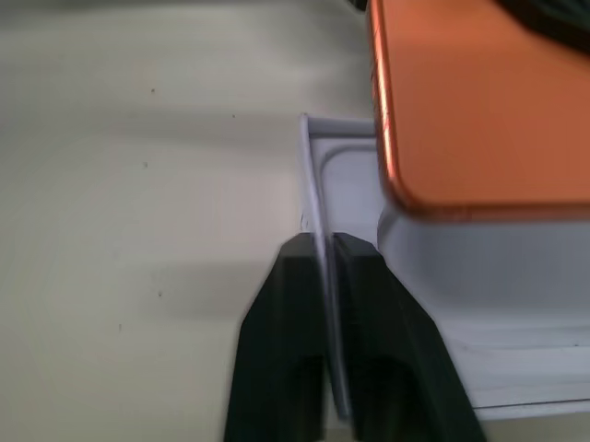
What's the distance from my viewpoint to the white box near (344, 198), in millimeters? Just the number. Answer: 114
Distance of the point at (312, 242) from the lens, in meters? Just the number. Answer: 0.083
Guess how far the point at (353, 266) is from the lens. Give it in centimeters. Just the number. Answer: 7.2
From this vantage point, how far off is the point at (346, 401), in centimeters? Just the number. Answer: 7.5
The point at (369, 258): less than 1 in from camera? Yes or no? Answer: no
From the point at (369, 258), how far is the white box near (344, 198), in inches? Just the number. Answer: 1.7
